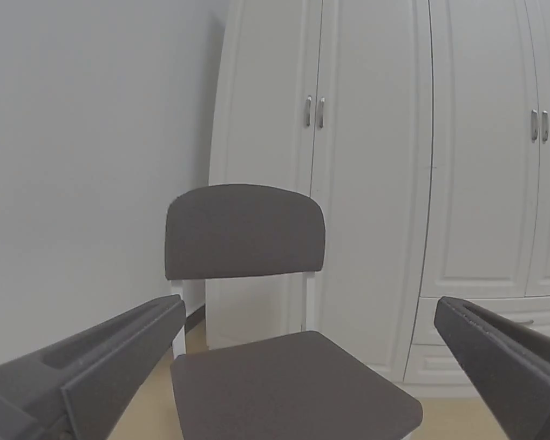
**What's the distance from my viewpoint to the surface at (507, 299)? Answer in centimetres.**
78.7

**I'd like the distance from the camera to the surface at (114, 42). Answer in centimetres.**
74.0

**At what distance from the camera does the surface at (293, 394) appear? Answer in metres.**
0.492

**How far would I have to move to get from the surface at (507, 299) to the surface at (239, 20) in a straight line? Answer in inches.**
57.5

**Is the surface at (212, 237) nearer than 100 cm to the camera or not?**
yes

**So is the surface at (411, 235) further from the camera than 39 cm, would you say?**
yes

